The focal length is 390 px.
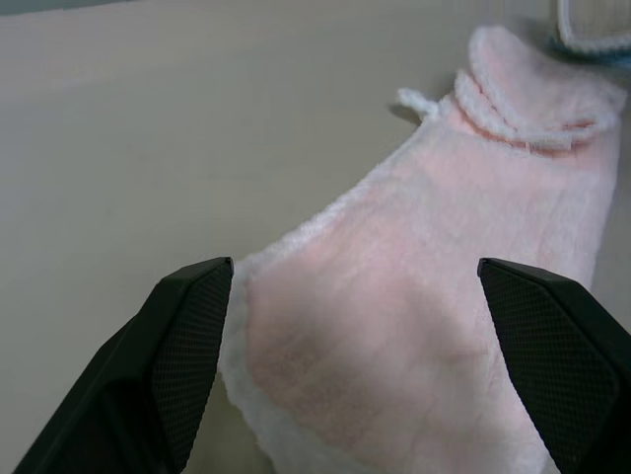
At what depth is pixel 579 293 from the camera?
7.4 cm

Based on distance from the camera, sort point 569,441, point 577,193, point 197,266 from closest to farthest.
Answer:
point 569,441 → point 197,266 → point 577,193

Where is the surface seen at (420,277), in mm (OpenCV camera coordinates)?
(45, 17, 166)

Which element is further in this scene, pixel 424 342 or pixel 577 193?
pixel 577 193

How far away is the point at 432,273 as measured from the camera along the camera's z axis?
0.17m

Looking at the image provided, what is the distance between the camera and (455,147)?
0.23 meters

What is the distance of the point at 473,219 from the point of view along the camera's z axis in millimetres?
194

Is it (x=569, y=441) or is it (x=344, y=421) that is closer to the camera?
(x=569, y=441)

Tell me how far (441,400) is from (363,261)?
0.06 meters

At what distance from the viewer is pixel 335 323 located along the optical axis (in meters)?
0.15

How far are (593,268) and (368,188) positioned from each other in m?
0.11

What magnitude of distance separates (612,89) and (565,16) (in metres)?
0.11

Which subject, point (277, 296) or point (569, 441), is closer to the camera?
point (569, 441)

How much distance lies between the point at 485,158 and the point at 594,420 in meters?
0.19

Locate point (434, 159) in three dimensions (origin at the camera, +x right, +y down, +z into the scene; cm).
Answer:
(6.8, -4.6, 22.4)

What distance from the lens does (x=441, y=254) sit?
6.94 inches

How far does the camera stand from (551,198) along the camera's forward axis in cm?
21.1

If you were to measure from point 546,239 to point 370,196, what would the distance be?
89mm

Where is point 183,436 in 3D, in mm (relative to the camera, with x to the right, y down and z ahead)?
(-24, 36, 69)

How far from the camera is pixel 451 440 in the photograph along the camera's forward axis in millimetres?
124

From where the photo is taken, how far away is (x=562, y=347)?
2.73 inches

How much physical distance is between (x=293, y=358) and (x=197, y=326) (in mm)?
68

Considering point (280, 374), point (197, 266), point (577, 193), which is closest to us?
point (197, 266)
